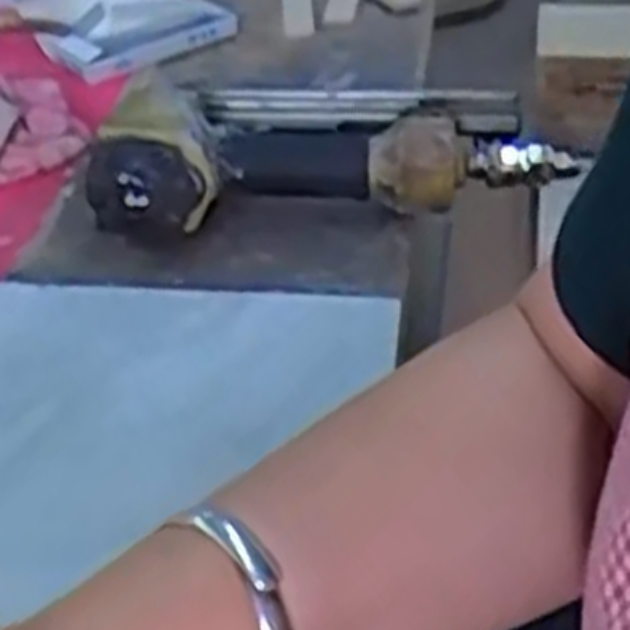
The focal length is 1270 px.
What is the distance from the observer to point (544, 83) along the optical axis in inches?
38.69

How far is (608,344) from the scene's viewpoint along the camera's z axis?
1.133 feet

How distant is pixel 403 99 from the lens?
0.762 m

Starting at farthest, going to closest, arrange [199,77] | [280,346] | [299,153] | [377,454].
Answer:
1. [199,77]
2. [299,153]
3. [280,346]
4. [377,454]

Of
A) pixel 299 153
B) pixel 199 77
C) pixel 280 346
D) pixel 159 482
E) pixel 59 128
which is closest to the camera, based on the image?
pixel 159 482

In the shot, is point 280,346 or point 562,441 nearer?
point 562,441

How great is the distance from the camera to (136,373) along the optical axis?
22.86 inches

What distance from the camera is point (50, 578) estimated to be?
0.490 metres

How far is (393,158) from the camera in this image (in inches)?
26.41

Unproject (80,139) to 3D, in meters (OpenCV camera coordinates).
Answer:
(-0.148, -0.111, 0.791)

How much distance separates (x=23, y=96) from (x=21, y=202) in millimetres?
95

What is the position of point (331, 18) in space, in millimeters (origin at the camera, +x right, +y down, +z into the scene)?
(12, -219, 934)

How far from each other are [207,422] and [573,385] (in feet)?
0.666

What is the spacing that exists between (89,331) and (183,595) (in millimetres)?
300

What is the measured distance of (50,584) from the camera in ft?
1.601

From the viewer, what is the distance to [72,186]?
0.759m

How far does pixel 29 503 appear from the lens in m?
0.511

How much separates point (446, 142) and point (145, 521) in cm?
26.7

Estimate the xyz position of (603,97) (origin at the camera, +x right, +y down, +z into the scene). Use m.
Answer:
(0.222, -0.168, 0.999)

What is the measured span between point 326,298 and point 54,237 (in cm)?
17.3

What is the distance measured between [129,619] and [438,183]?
397 mm

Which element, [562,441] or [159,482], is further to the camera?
[159,482]

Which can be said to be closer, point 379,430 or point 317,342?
point 379,430
